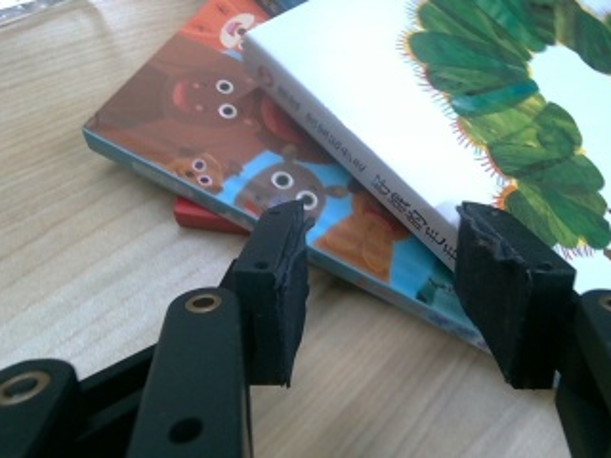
Can you tell how far pixel (377, 134) is from the camera? Measure in cm. Return JSON.
Answer: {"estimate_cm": 10.2}
What is the depth value of pixel (54, 317)? Measure in cm. Return JSON.
Answer: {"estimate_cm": 12.2}
Can you tell how far pixel (350, 439) is from the camera? Measure in cm. Return JSON.
Answer: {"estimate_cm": 12.0}
I'd like to know the distance between pixel (463, 416) and pixel (377, 134). Measure in cm. Return JSON.
Answer: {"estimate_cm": 9.2}
Quick one: depth of pixel (384, 294)? Measure in cm. Return JSON.
Answer: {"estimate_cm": 12.3}
Depth reading at pixel (463, 416)? Measure in cm. Return JSON.
Answer: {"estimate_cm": 12.6}
distance camera pixel (333, 136)
Measure in cm. Return JSON.
Answer: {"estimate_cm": 10.7}
